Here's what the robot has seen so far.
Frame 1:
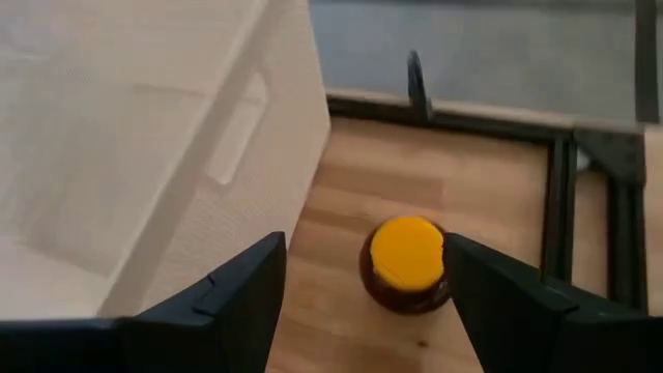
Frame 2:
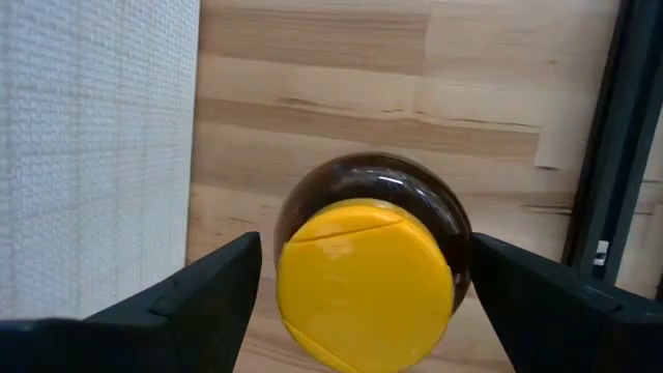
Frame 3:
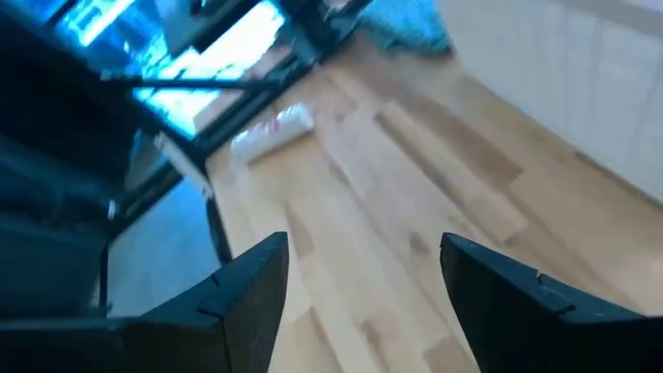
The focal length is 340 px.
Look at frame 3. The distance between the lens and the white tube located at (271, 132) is 58.5 centimetres.
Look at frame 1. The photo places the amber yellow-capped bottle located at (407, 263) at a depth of 20.6 centimetres.
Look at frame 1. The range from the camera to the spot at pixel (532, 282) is 7.0 centimetres.
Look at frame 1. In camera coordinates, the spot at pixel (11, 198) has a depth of 38.9 centimetres.
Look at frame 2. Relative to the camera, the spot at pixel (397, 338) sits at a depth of 8.5 centimetres.
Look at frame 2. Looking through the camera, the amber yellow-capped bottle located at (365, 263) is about 8.3 centimetres away.
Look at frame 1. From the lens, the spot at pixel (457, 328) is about 30.0 centimetres away.
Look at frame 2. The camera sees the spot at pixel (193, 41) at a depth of 21.3 centimetres.
